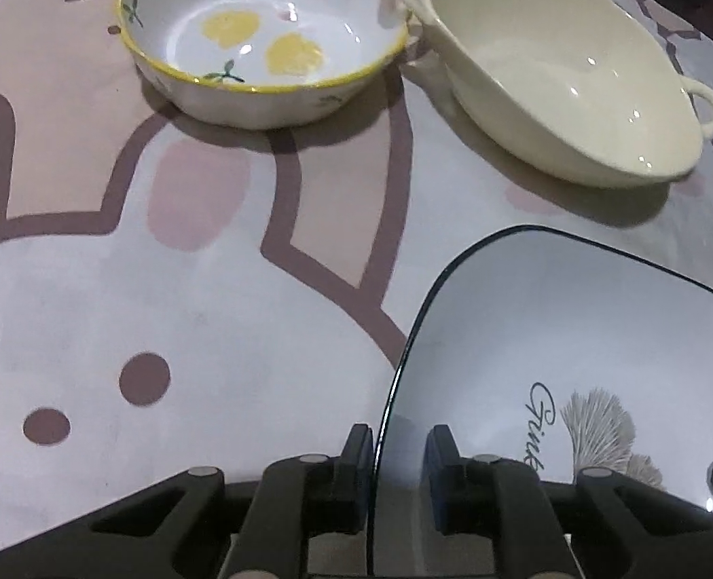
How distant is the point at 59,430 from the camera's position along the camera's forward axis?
0.543 ft

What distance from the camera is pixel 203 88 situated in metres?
0.193

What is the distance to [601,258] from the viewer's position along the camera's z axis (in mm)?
191

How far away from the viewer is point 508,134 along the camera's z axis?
23.2 centimetres

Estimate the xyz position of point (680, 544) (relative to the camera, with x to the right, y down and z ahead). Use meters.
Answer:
(0.049, 0.039, 0.058)

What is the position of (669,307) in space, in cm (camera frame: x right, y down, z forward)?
(13.7, 0.7, 19.3)

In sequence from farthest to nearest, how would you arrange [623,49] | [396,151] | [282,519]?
1. [623,49]
2. [396,151]
3. [282,519]

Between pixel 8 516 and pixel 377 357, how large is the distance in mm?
165

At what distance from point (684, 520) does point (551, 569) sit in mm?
31

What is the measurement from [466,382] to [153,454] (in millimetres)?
119

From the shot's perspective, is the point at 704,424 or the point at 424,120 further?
the point at 424,120

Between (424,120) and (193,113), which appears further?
(424,120)

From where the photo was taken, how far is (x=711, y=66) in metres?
0.395

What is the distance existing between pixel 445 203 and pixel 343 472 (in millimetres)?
163

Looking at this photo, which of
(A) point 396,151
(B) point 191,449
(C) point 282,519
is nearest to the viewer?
(C) point 282,519

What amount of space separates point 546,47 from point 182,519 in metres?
0.341

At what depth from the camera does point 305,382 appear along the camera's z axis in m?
0.193

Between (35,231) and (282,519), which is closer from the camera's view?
(282,519)

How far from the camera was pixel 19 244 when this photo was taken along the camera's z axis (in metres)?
0.189

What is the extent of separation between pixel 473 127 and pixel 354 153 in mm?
73

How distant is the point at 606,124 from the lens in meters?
0.297

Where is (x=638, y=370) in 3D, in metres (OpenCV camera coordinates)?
(0.126, 0.035, 0.200)

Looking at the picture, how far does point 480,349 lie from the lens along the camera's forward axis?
18.3 cm
